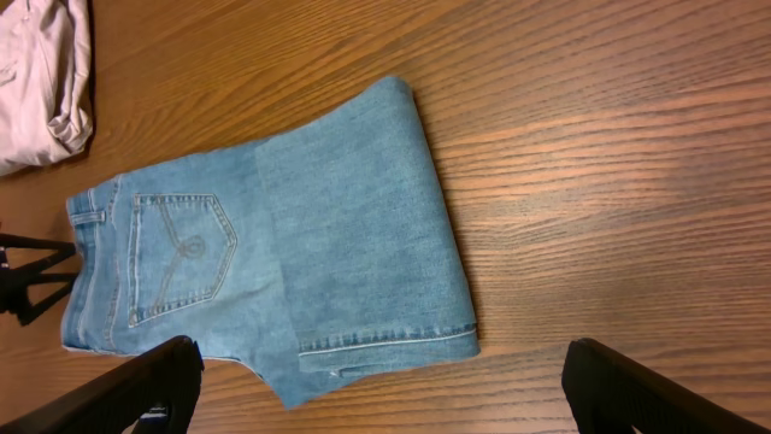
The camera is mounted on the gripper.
<question>If I poke the back pocket on its right side, will it slide toward the centre of the photo?</question>
<answer>no</answer>
<question>If the back pocket were slid sideways to the farther side edge of the photo, which edge would it reach, right or left?</question>
<answer>right</answer>
